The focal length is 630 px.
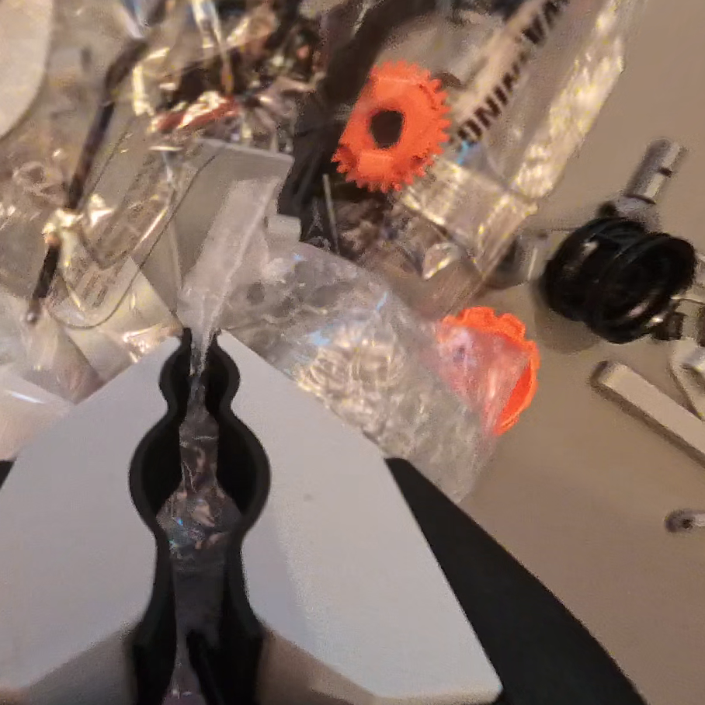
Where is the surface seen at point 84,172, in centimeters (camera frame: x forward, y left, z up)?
(14.5, 6.6, 4.3)

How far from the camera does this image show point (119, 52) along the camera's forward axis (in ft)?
0.479

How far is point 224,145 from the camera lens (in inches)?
6.03

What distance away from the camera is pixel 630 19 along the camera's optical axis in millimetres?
201

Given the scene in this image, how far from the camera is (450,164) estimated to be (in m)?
0.175

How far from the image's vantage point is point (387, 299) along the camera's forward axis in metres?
0.147

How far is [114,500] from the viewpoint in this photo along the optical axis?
8.1cm

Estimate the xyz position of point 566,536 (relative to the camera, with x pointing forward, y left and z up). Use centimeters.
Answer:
(23.5, -6.9, -6.5)

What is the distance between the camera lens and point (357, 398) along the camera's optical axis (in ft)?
0.473

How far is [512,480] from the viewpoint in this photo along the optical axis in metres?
0.222

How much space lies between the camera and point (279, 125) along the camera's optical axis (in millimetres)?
158
